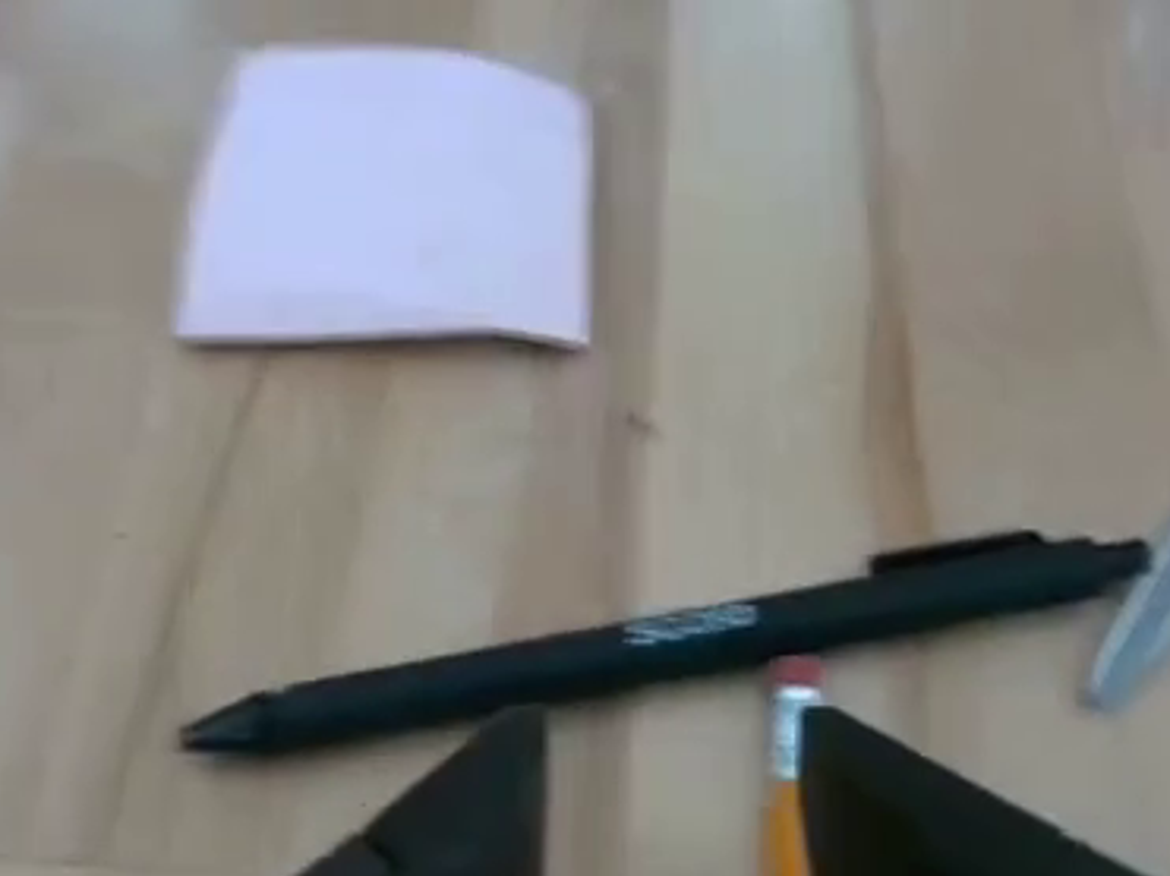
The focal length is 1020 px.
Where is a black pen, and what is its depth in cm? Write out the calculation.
Position in the image: (663, 644)
Edges: (181, 742), (1145, 546)
Span in the image = √((1145 - 181)² + (742 - 546)²) = 984 px
Actual span ≈ 14.8 cm
Distance from the camera = focal length × actual span / span in the image = 1020 × 14.8 / 984 = 15.3 cm
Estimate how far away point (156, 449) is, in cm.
17.6
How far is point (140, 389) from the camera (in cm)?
18.2
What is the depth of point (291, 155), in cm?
20.0
